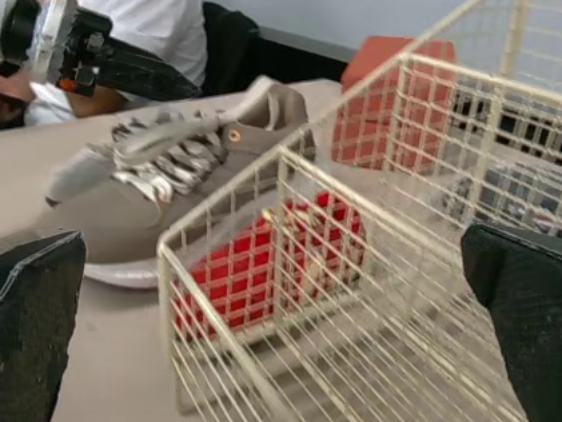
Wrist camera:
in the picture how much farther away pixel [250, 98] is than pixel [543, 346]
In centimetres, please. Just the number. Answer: 31.4
